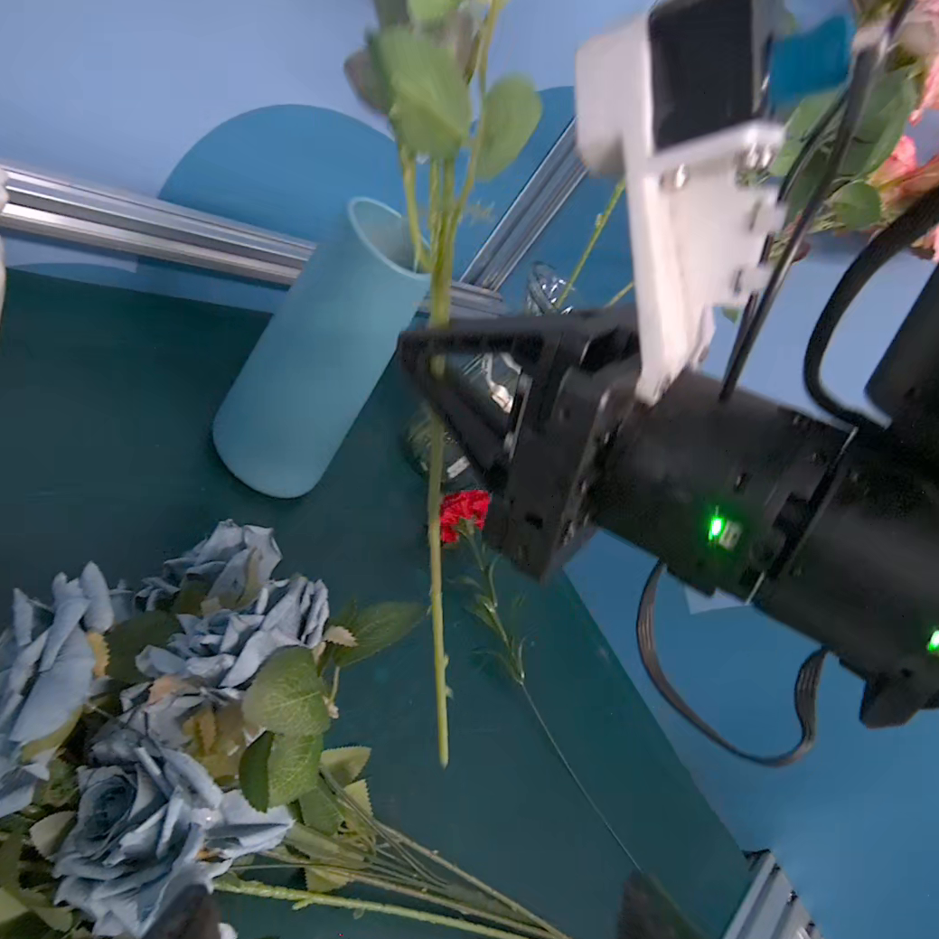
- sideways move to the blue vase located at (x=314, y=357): 0.071 m to the left
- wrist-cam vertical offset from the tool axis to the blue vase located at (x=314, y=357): 0.006 m up
